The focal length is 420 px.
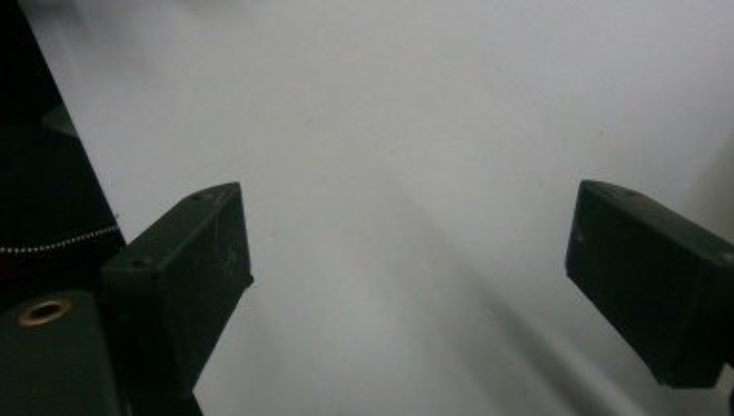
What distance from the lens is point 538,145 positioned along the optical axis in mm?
169

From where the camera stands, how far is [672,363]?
0.07 meters

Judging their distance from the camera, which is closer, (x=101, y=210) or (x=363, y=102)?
(x=363, y=102)

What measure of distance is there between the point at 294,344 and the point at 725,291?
127 millimetres

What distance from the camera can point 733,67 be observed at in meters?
0.17

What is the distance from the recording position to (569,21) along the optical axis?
0.20 meters

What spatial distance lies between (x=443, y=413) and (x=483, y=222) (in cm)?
6.9

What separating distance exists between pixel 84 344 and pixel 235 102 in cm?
18.6

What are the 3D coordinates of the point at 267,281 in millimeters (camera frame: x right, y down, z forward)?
(-40, 30, 168)

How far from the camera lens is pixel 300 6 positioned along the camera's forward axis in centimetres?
25.7

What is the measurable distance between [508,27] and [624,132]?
8.2cm

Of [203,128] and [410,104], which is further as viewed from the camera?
[203,128]

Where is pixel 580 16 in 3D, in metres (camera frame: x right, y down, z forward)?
(0.104, -0.093, 0.199)

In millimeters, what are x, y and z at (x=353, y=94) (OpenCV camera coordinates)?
(-7, -57, 209)

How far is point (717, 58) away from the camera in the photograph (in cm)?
16.9

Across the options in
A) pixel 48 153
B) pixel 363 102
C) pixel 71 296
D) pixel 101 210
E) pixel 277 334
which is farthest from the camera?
pixel 48 153

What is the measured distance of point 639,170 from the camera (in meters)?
0.15

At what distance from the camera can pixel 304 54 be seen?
234 millimetres

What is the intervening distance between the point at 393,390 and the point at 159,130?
187 millimetres

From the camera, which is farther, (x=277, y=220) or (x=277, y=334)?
(x=277, y=220)

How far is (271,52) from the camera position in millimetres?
242

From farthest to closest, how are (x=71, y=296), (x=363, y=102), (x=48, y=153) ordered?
(x=48, y=153) > (x=363, y=102) > (x=71, y=296)

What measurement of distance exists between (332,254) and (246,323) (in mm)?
42
